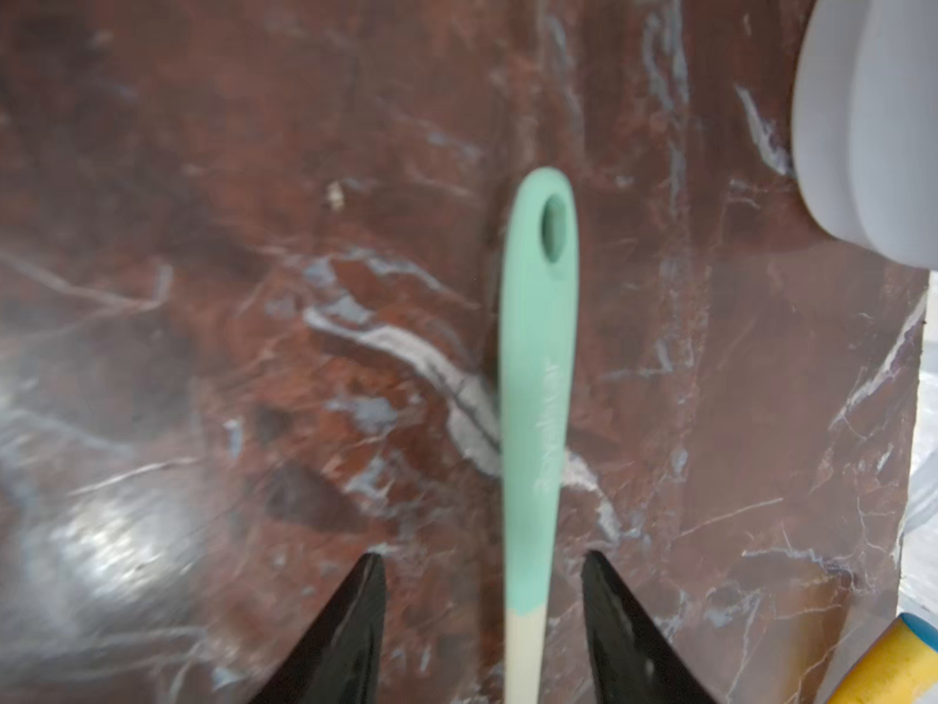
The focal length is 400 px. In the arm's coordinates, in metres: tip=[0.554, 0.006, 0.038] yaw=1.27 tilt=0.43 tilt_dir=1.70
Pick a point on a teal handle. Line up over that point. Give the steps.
Teal handle: at (541, 245)
Spot straight below the gripper: (459, 516)
Offset right in the picture ≈ 0.020 m
Offset up in the picture ≈ 0.071 m
Picture right, in the arm's axes = (cos(yaw), sin(yaw)) = (cos(1.27), sin(1.27)) = (0.296, 0.955)
Picture up, in the arm's axes = (-sin(yaw), cos(yaw)) = (-0.955, 0.296)
Move = offset right * picture right + offset up * picture up = 0.020 * (0.296, 0.955) + 0.071 * (-0.955, 0.296) = (-0.062, 0.040) m
Goal = tip + move = (0.554, 0.006) + (-0.062, 0.040) = (0.492, 0.046) m
Distance to move = sqrt((-0.062)^2 + 0.040^2) = 0.074 m
Already lined up (within 0.02 m)? 0.074 >= 0.02, so no
